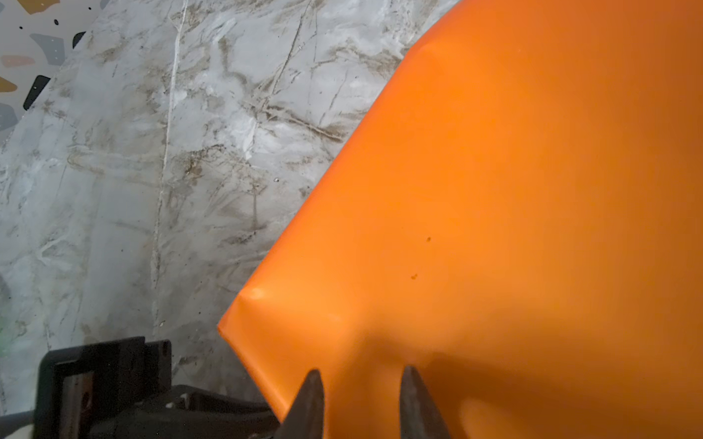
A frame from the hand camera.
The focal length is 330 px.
Along the viewing direction, how far away is point (501,68)?
[A] 5 centimetres [B] 10 centimetres [C] 3 centimetres
Answer:
B
which is nearer, point (138,156) or point (208,414)
[A] point (208,414) [B] point (138,156)
Answer:
A
please estimate depth for point (507,349)
[A] 1 centimetre [B] 2 centimetres [C] 4 centimetres [D] 8 centimetres
Answer:
D
